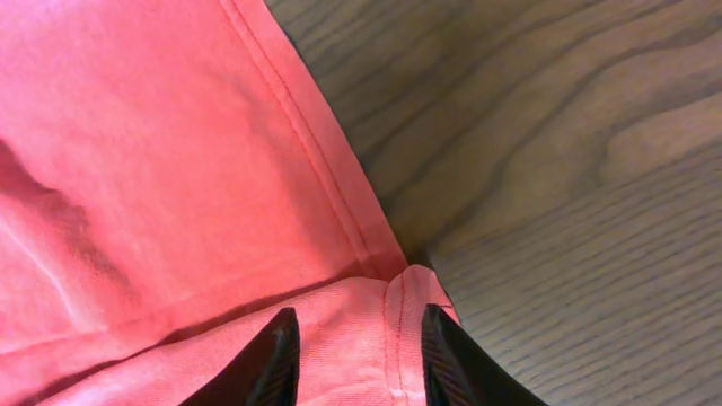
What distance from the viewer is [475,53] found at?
5.88 inches

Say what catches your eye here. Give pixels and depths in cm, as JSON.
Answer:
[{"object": "table", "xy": [587, 134], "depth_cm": 14.1}]

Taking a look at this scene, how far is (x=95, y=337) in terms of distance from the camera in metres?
0.156

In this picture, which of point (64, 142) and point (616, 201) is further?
point (64, 142)

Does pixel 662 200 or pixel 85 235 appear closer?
pixel 662 200

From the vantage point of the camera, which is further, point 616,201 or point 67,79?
point 67,79

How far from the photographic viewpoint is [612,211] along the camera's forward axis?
13.8 cm

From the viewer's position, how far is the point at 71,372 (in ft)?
0.517

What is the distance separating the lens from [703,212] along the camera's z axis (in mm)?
134

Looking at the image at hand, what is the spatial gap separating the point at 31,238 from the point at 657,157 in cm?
26.2

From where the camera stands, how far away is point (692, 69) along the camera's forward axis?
5.44 inches

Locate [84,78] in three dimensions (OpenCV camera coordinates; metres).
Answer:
(-0.121, -0.054, 0.160)

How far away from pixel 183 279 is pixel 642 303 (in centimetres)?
18.3

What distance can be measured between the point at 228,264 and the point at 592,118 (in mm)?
159

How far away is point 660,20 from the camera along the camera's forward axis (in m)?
0.141

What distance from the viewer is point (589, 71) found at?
0.469 ft

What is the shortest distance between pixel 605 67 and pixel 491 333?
113 millimetres

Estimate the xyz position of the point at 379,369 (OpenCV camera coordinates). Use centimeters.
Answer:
(0.8, 6.4, 13.9)
